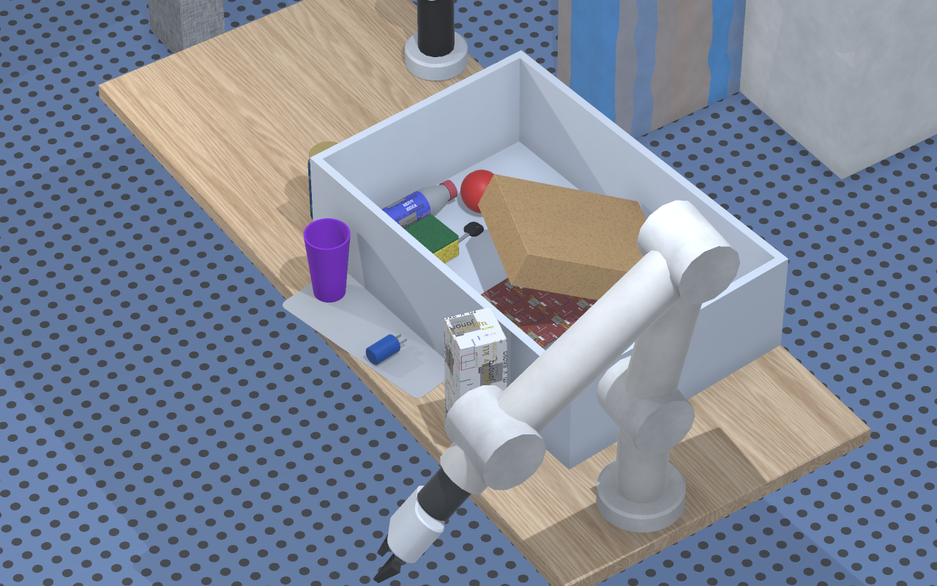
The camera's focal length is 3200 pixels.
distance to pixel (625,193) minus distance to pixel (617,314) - 0.7 m.
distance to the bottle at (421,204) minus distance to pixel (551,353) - 0.7 m.
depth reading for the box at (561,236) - 4.6 m.
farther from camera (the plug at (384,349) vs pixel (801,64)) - Pixel (801,64).
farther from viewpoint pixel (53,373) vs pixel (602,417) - Pixel (53,373).
